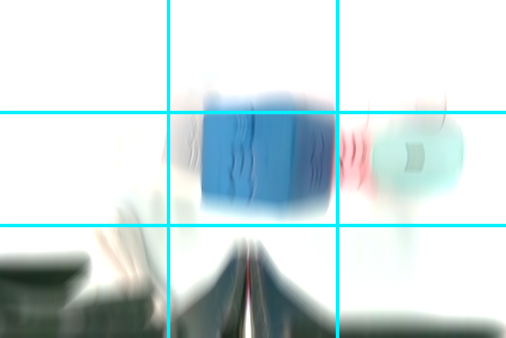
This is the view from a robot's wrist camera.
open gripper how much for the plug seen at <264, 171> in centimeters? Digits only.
8.5
